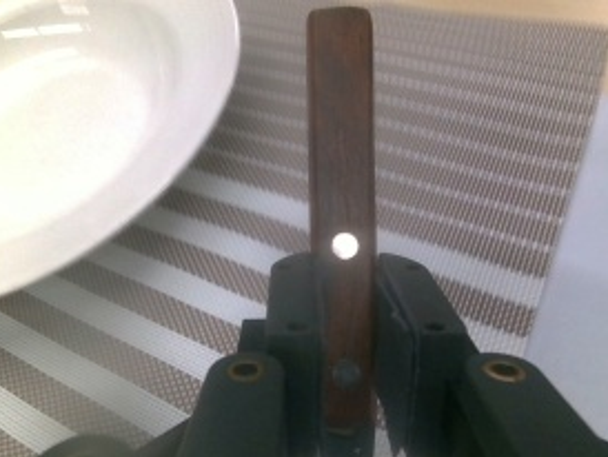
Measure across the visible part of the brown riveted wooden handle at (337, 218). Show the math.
Actual size: about 1.1 cm
Opposite edges: (312, 219), (374, 217)
Size in the image = sqrt((374 - 312)^2 + (219 - 217)^2) = 62 px
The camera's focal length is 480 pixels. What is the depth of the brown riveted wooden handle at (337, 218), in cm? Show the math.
Depth = focal length * actual size / size in the image = 480 * 1.1 / 62 = 8.5 cm
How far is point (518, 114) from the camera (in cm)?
19.6
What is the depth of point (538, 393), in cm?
6.4
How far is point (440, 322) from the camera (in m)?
0.074
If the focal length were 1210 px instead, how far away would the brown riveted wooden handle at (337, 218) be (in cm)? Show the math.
Depth = focal length * actual size / size in the image = 1210 * 1.1 / 62 = 21.5 cm
